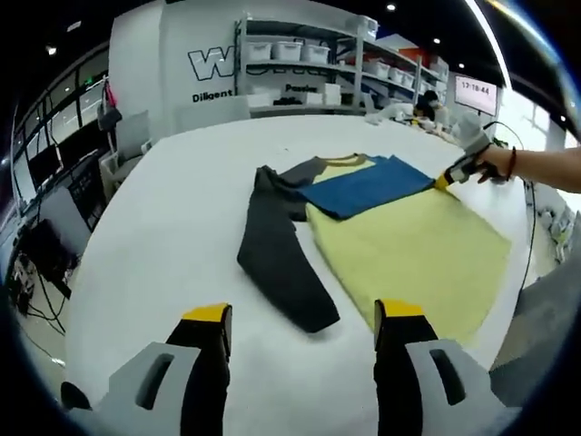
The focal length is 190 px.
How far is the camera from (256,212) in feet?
0.791

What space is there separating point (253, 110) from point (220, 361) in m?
2.115

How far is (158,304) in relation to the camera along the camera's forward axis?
15.1 centimetres

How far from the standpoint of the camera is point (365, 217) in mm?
267

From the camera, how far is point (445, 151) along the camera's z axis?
67.5cm

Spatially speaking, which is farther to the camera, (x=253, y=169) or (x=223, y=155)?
(x=223, y=155)

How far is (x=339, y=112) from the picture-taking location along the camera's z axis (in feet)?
8.447

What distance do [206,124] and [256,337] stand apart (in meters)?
1.096

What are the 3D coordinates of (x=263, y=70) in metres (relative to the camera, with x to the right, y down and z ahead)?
(-0.420, -1.996, 2.032)

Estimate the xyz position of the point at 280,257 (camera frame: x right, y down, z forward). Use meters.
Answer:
(-0.014, 0.038, 0.182)

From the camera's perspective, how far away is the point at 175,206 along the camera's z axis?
28.9 centimetres

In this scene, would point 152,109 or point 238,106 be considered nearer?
point 238,106

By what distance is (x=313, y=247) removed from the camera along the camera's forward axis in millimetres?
223

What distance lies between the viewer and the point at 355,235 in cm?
23.7

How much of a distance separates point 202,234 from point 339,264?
0.178 metres

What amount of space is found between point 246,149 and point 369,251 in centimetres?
43.2

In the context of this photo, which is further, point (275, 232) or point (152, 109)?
point (152, 109)

